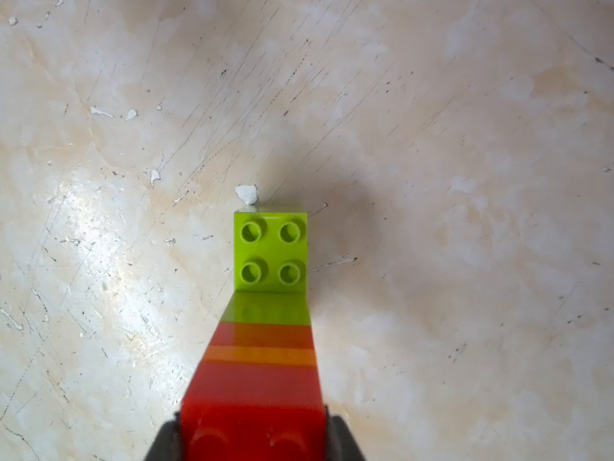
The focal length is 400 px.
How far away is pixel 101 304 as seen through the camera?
0.23 m

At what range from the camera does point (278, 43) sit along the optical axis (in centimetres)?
21.5

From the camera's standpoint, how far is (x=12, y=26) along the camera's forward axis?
0.21m

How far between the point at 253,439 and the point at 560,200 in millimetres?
209

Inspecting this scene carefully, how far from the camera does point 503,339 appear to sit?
0.24m

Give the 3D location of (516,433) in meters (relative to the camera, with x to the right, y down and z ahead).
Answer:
(0.111, 0.103, 0.244)

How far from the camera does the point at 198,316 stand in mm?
229

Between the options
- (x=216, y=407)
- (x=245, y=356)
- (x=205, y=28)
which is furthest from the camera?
(x=205, y=28)

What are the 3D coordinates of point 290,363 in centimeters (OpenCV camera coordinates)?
(-0.6, 3.3, 11.1)

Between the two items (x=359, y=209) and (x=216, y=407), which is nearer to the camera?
(x=216, y=407)

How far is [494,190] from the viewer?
22.9 centimetres

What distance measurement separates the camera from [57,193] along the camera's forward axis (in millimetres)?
218

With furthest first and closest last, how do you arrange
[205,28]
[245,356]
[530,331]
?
1. [530,331]
2. [205,28]
3. [245,356]

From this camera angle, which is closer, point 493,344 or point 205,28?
point 205,28

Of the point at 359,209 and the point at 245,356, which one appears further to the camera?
the point at 359,209

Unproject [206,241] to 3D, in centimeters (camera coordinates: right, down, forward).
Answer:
(-6.0, 0.5, 22.5)

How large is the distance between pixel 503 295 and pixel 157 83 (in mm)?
219

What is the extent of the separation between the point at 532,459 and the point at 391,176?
0.16 m

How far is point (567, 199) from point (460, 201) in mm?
53

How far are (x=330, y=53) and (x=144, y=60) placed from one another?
104mm

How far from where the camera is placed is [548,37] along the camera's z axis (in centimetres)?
22.2

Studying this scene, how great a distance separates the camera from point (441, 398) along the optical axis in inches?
9.44

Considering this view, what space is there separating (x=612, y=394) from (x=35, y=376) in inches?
12.95
